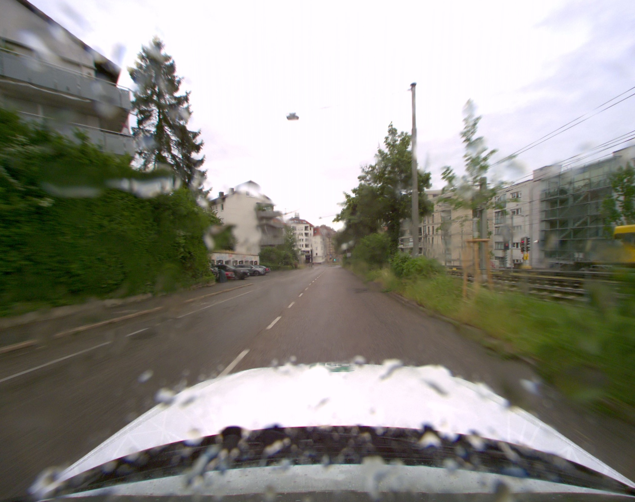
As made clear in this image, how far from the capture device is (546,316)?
15.2 ft

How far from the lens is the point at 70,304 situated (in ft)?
29.2

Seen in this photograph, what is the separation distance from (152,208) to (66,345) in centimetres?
935

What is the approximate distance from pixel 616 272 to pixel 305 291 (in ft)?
40.0

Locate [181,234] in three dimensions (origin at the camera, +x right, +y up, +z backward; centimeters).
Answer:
(-757, 91, -1552)

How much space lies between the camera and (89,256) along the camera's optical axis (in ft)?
31.6

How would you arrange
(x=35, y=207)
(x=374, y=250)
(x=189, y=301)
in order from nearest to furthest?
1. (x=35, y=207)
2. (x=189, y=301)
3. (x=374, y=250)

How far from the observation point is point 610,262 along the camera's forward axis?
265cm

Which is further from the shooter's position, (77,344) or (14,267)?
(14,267)

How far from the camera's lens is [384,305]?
8897 millimetres

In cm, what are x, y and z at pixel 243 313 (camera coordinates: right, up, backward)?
(-228, -193, -839)

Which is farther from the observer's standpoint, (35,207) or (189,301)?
(189,301)

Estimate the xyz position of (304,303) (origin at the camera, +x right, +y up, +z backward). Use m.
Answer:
(-0.45, -1.91, -9.88)

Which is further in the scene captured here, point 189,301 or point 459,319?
point 189,301

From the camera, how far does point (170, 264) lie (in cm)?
1458

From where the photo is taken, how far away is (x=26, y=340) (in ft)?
20.1

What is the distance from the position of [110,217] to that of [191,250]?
6098 millimetres

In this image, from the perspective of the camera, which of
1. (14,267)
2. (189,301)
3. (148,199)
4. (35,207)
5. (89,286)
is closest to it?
(14,267)

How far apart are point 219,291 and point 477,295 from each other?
1326 centimetres

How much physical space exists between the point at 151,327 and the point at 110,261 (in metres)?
4.85

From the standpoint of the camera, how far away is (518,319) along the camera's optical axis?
16.1 feet

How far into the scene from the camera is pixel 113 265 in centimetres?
1052

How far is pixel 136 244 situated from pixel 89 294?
2.89 m
